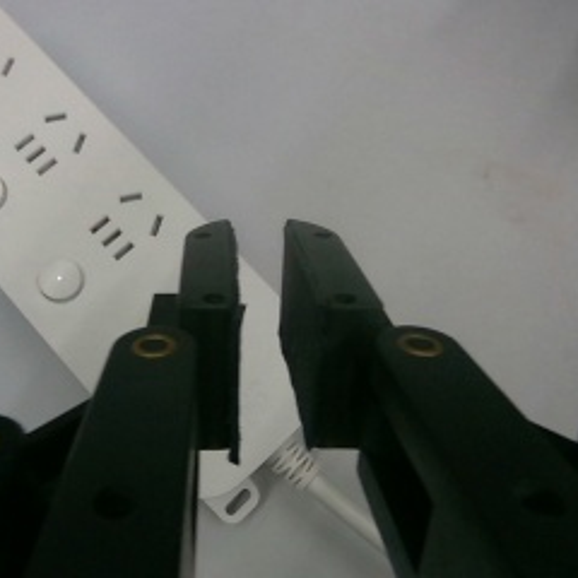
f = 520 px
what's the real distance the round white button near column 61, row 280 to the power strip near column 61, row 208
Answer: Approx. 27 mm
Could you estimate how far the power strip is from the camera?
Answer: Approx. 181 mm
So how far away from us is the round white button near column 61, row 280 in this picture?
Answer: Approx. 173 mm
open gripper how much for the round white button near column 61, row 280?
Answer: Approx. 14 mm
